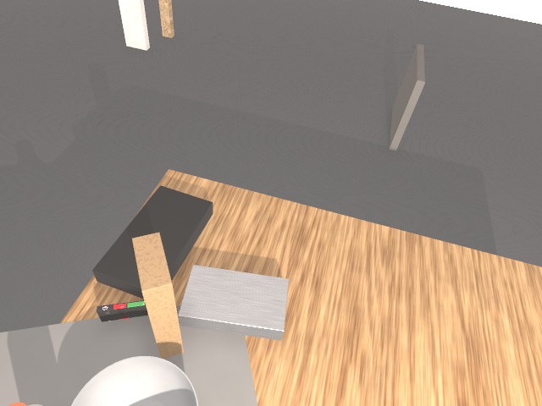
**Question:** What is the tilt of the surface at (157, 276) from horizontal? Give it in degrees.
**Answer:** 0 degrees

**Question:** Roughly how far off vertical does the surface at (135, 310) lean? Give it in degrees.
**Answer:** 1 degree

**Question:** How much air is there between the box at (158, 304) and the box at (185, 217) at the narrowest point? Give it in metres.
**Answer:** 0.013 metres

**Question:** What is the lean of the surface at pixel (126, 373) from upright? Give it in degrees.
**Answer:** 15 degrees

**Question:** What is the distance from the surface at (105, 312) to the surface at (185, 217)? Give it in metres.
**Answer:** 0.215 metres

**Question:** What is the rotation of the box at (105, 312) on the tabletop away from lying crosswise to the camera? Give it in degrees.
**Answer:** 11 degrees

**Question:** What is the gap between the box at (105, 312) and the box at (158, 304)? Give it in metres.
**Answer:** 0.006 metres

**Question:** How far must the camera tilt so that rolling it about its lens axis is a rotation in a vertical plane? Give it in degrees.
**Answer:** 46 degrees

